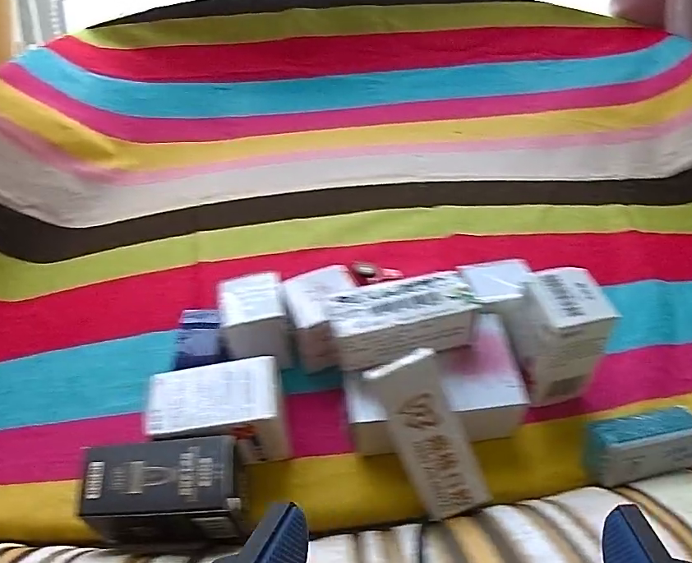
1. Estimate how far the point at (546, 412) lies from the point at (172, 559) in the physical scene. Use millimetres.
About 215 millimetres
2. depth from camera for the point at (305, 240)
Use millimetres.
About 394 millimetres
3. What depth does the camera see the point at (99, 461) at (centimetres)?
About 21.8 centimetres
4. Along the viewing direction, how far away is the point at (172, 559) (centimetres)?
About 19.5 centimetres
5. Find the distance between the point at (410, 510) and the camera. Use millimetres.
About 234 millimetres
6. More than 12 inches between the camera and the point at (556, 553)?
No
